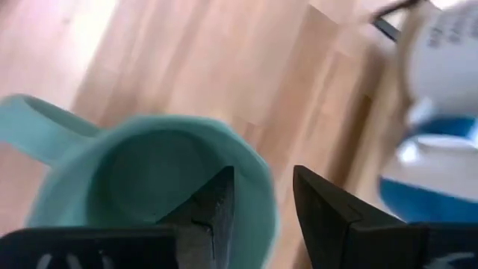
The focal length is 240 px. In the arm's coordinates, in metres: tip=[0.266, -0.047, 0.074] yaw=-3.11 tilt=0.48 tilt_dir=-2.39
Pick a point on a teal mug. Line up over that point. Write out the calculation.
Teal mug: at (130, 169)
Spot straight below the gripper: (216, 154)
Gap right in the picture ≈ -0.060 m
Gap up in the picture ≈ -0.005 m
Picture right, in the arm's axes = (cos(yaw), sin(yaw)) = (cos(-3.11), sin(-3.11)) = (-1.000, -0.032)
Picture up, in the arm's axes = (-sin(yaw), cos(yaw)) = (0.032, -1.000)
Move = gap right * picture right + gap up * picture up = -0.060 * (-1.000, -0.032) + (-0.005) * (0.032, -1.000) = (0.060, 0.007) m
Goal = tip + move = (0.266, -0.047) + (0.060, 0.007) = (0.326, -0.040) m
Distance to move = sqrt(0.060^2 + 0.007^2) = 0.060 m
Lined up to begin with (within 0.02 m)? 0.060 >= 0.02, so no
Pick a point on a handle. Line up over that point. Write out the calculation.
Handle: at (42, 129)
Spot straight below the gripper: (216, 154)
Gap right in the picture ≈ -0.085 m
Gap up in the picture ≈ 0.022 m
Picture right, in the arm's axes = (cos(yaw), sin(yaw)) = (cos(-3.11), sin(-3.11)) = (-1.000, -0.032)
Picture up, in the arm's axes = (-sin(yaw), cos(yaw)) = (0.032, -1.000)
Move = gap right * picture right + gap up * picture up = -0.085 * (-1.000, -0.032) + 0.022 * (0.032, -1.000) = (0.086, -0.019) m
Goal = tip + move = (0.266, -0.047) + (0.086, -0.019) = (0.352, -0.066) m
Distance to move = sqrt(0.086^2 + (-0.019)^2) = 0.088 m
Lined up to begin with (within 0.02 m)? 0.088 >= 0.02, so no
